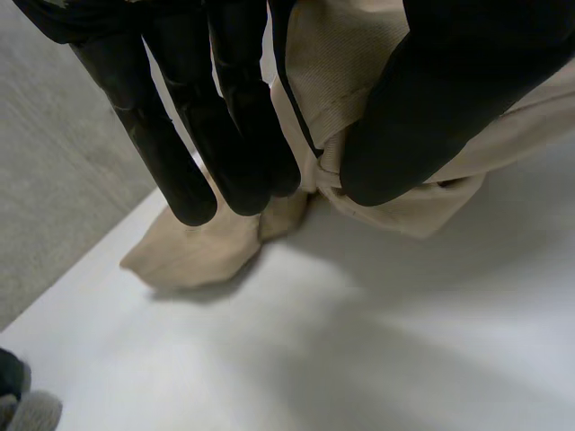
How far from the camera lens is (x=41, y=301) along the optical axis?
0.545 metres

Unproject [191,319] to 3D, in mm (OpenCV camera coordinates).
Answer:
(-79, 82, 286)

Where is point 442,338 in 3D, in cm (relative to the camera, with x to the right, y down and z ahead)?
(7.9, 6.2, 18.1)

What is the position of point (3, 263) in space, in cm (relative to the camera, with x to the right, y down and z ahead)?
(-44.0, 6.9, 53.9)

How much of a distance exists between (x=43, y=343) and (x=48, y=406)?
159mm

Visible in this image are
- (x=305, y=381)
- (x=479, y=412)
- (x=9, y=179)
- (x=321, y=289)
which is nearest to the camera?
(x=479, y=412)

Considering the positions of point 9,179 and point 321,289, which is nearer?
point 321,289

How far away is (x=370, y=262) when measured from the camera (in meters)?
0.241

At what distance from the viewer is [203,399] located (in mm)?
219

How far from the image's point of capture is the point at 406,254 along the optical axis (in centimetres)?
23.3

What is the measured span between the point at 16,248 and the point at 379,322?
59.0 cm

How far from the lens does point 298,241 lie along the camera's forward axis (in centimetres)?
29.3

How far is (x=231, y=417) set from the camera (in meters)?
0.199

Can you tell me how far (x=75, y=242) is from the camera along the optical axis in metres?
0.600

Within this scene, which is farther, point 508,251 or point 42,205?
point 42,205

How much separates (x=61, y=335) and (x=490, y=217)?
447 mm

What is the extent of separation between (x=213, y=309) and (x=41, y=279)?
451 millimetres

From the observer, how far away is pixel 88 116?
0.599 meters

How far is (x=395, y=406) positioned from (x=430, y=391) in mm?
18

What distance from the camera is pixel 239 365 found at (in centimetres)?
22.5

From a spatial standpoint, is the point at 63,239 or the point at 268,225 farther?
the point at 63,239

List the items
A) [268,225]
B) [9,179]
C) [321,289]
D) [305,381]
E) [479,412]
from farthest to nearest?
[9,179] > [268,225] > [321,289] > [305,381] > [479,412]

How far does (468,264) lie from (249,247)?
0.555 feet
